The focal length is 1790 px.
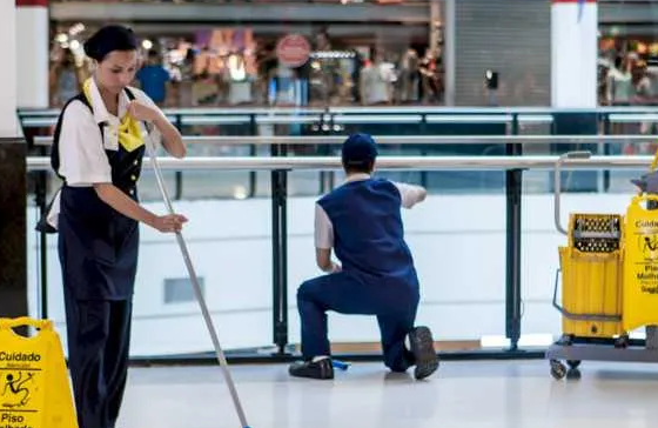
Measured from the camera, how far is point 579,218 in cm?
781

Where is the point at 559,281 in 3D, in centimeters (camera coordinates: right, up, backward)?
(110, -32, -848)

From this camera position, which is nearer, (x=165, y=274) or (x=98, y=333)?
(x=98, y=333)

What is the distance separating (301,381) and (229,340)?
3.84 feet

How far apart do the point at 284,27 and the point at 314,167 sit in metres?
18.3

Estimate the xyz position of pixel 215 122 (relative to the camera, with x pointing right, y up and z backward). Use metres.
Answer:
(-1.14, 0.92, -18.07)

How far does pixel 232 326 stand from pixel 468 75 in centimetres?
1782

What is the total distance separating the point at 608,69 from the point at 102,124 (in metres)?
21.7

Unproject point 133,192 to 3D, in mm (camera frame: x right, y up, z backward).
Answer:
(-675, 75, -6201)

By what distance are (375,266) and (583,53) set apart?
1611cm

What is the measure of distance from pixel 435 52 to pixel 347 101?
1588mm

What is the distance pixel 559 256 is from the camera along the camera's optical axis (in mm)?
8001

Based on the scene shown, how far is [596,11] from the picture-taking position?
939 inches

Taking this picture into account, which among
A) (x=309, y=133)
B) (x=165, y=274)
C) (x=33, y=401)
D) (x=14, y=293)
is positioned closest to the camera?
(x=33, y=401)

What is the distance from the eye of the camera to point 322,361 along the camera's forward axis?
25.9 feet

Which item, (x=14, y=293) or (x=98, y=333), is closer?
(x=98, y=333)

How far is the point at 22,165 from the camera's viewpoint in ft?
25.2

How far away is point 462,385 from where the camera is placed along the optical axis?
775 centimetres

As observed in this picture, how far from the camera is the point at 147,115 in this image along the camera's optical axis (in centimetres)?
592

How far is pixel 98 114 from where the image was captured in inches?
233

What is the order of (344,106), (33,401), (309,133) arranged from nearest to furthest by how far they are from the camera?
(33,401), (309,133), (344,106)

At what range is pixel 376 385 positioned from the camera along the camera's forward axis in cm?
776
